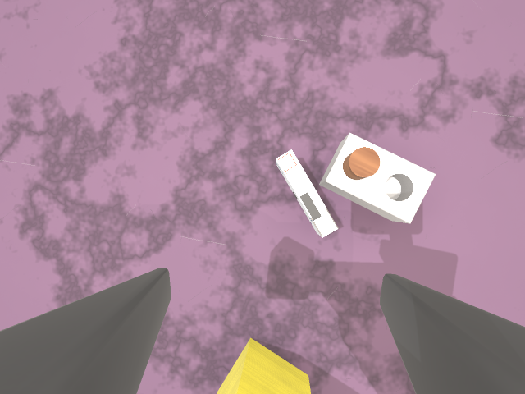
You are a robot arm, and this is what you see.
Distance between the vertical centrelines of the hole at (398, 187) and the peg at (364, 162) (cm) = 3.1 cm
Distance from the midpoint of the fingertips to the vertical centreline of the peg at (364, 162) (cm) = 7.4 cm
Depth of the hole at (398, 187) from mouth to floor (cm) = 2.1 cm
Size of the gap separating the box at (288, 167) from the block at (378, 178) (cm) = 0.9 cm
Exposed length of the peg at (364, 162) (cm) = 2.1 cm
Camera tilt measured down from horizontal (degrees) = 86°
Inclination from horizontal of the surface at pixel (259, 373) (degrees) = 90°
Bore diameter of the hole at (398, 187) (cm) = 1.9 cm
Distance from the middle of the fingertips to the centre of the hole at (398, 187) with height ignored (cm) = 8.9 cm
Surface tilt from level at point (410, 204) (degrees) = 0°
